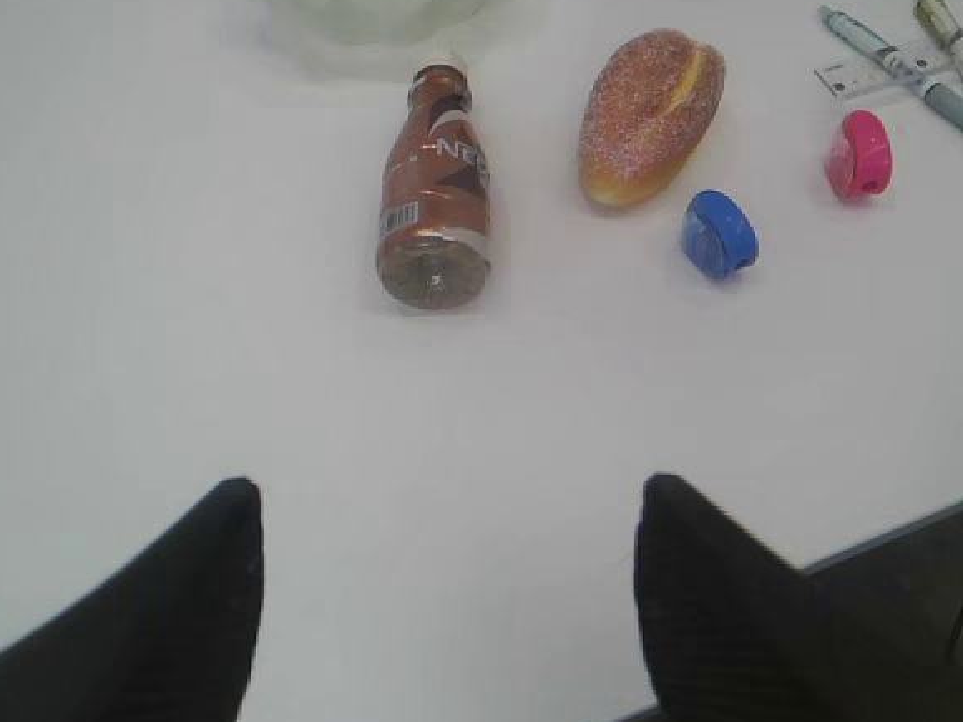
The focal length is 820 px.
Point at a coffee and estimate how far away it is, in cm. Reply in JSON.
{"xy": [435, 214], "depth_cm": 39.0}
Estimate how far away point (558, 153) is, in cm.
48.3
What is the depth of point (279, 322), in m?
0.439
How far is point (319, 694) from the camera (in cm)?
32.8
